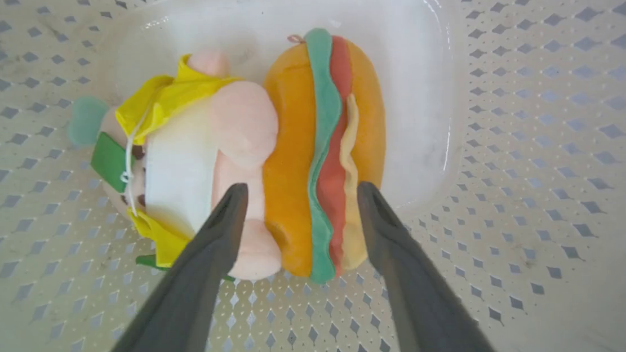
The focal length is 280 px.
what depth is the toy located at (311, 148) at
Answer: around 0.13 m
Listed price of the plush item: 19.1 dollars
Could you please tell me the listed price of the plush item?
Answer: The listed price is 19.1 dollars.
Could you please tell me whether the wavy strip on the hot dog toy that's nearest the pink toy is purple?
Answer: No, it's green.
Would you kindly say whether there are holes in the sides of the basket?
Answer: Yes, there are.
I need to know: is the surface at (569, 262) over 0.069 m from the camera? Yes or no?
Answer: yes
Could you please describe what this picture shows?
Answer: A gripper reaches into a pale, perforated basket holding a plush hot dog and another soft toy in pink, yellow, white and green.
